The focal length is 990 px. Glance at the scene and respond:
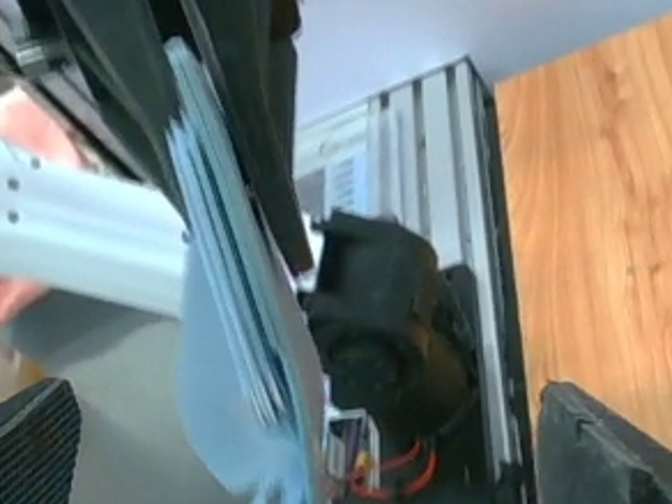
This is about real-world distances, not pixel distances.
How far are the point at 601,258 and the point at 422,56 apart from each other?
0.264m

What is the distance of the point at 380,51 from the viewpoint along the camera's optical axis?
0.793m

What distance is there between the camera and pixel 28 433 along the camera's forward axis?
0.126 meters

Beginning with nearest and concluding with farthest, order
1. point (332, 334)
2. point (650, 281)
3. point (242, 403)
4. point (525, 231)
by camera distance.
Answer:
1. point (242, 403)
2. point (332, 334)
3. point (650, 281)
4. point (525, 231)

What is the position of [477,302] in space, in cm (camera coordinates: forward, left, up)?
(64.0, -9.2, -3.3)

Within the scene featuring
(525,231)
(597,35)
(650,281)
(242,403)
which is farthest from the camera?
(597,35)

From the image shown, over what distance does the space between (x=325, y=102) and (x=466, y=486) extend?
393mm

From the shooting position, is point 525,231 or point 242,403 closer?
point 242,403

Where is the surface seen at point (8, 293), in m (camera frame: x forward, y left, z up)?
(0.850, 0.281, -0.036)

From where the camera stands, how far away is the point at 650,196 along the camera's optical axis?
61.9cm

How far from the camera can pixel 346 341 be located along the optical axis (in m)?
0.496

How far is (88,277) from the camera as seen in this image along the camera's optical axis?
0.491m

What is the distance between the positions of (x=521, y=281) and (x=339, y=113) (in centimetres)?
27.2

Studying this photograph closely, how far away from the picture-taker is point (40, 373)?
31.62 inches

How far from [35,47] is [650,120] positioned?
0.489 meters

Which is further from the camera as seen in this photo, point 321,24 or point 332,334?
point 321,24

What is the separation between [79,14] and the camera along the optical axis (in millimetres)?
215

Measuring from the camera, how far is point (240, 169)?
0.697 ft

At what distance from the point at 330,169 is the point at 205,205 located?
606 mm

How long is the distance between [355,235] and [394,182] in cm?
24.4

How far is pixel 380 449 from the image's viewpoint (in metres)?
0.588

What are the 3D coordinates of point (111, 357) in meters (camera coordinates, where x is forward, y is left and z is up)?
(0.805, 0.182, -0.086)
